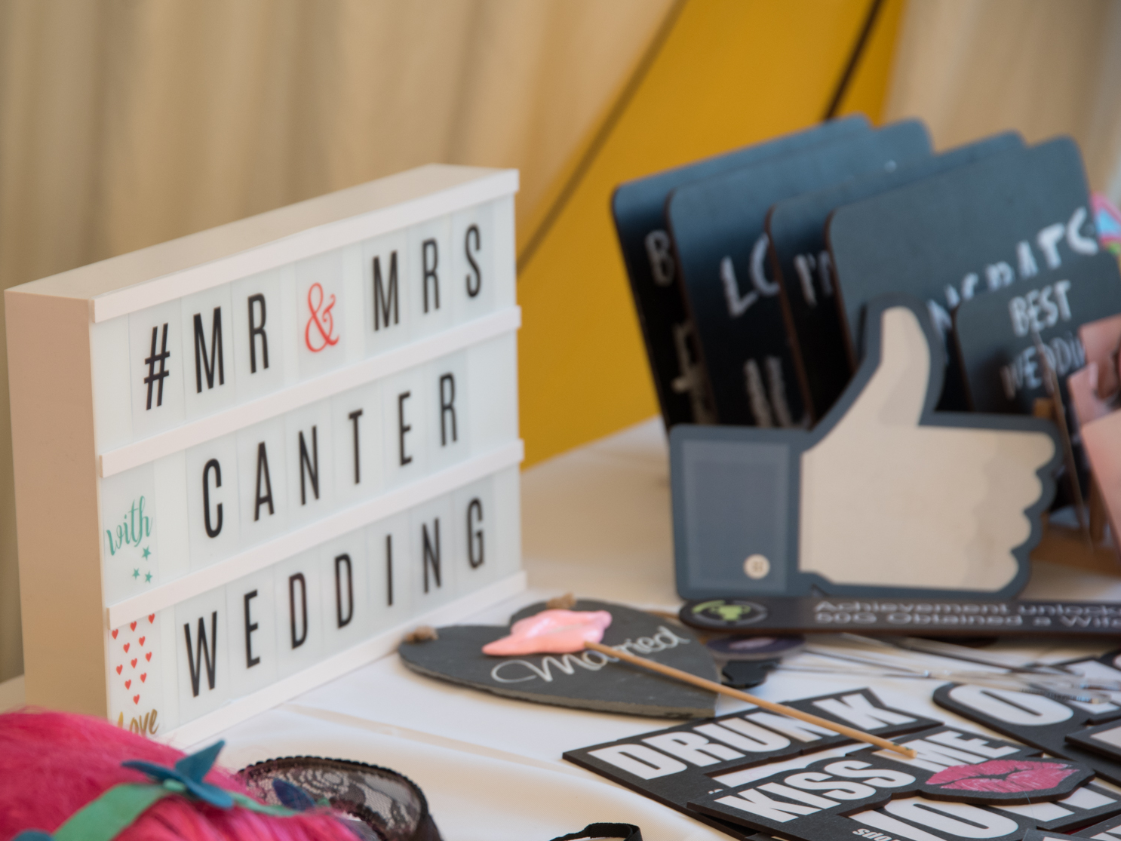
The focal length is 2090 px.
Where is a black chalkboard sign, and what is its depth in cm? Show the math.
Pixel: (661, 265)
Endpoints: (661, 413), (724, 154)
Span in pixels = √((724 - 661)² + (413 - 154)²) = 267 px
Real span ≈ 18.4 cm
Distance from the camera = focal length · real span / span in pixels = 2090 · 18.4 / 267 = 144.0 cm
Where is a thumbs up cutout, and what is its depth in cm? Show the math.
Pixel: (866, 487)
Endpoints: (673, 517), (1056, 457)
Span in pixels = √((1056 - 673)² + (517 - 457)²) = 388 px
Real span ≈ 23.7 cm
Distance from the camera = focal length · real span / span in pixels = 2090 · 23.7 / 388 = 127.7 cm
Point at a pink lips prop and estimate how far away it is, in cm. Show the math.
Pixel: (1003, 777)
Endpoints: (928, 780), (1077, 771)
Span in pixels = √((1077 - 928)² + (780 - 771)²) = 149 px
Real span ≈ 7.5 cm
Distance from the camera = focal length · real span / span in pixels = 2090 · 7.5 / 149 = 105.2 cm
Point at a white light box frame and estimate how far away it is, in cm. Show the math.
Pixel: (255, 422)
Endpoints: (29, 667), (513, 191)
Span in pixels = √((513 - 29)² + (667 - 191)²) = 679 px
Real span ≈ 36.6 cm
Distance from the camera = focal length · real span / span in pixels = 2090 · 36.6 / 679 = 112.7 cm
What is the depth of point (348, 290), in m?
1.17
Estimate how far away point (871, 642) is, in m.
1.23
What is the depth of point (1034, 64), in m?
1.78
